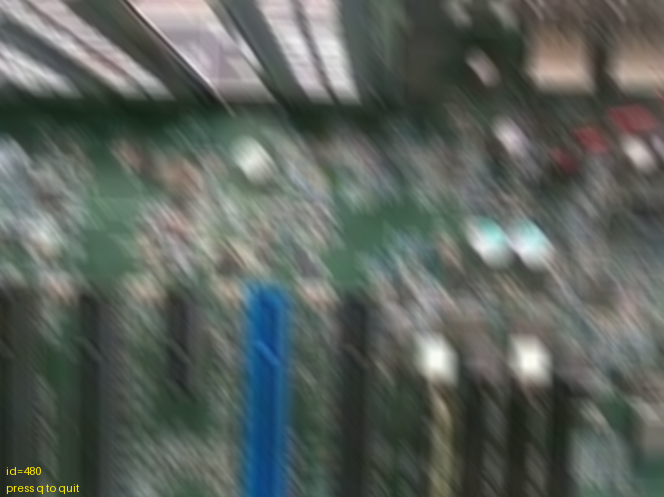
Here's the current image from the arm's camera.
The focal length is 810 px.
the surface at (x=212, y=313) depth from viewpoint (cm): 19.6
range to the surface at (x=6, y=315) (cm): 19.0
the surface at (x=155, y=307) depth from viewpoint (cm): 19.7
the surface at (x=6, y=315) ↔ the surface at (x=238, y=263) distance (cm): 5.4
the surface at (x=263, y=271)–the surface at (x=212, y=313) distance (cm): 1.6
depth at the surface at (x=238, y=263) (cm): 19.4
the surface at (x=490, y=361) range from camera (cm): 17.1
